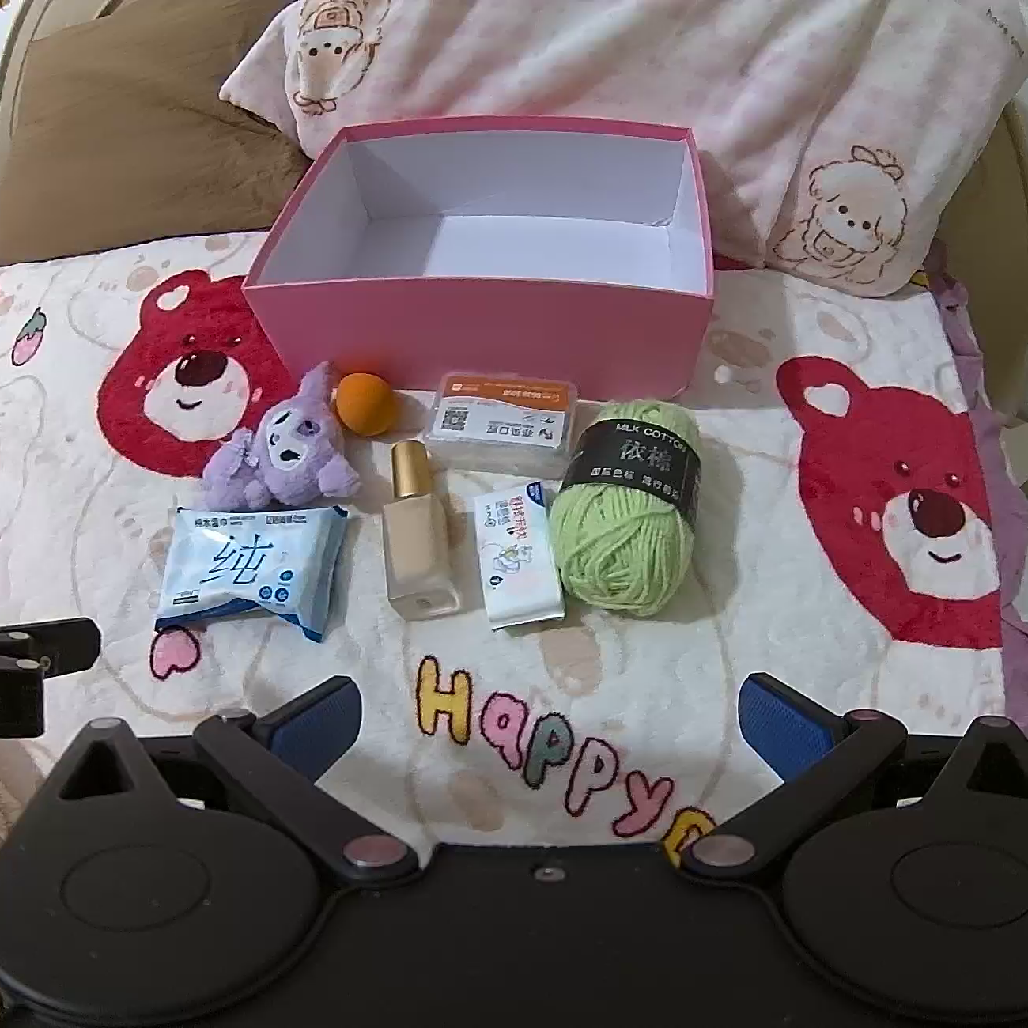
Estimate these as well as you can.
Is a right pan the correct fix for the pink printed pillow at pixel x=713, y=94 being off-centre? yes
If x-coordinates increased from the right edge toward the left edge, would the orange sponge have a higher x-coordinate than the small tissue pack at pixel x=519, y=561? yes
In a coordinate system for this image where y increases upward, would the orange sponge get a lower y value than the blue wipes pack at pixel x=251, y=570? no
Suppose the blue wipes pack at pixel x=251, y=570 stays put and the gold-capped bottle at pixel x=417, y=538 gets nudged toward it. Seen from the camera, does the gold-capped bottle at pixel x=417, y=538 slide left or right? left
Picture a shutter sliding up over the image from the bottom. Which gets covered first: the orange sponge or the small tissue pack at pixel x=519, y=561? the small tissue pack
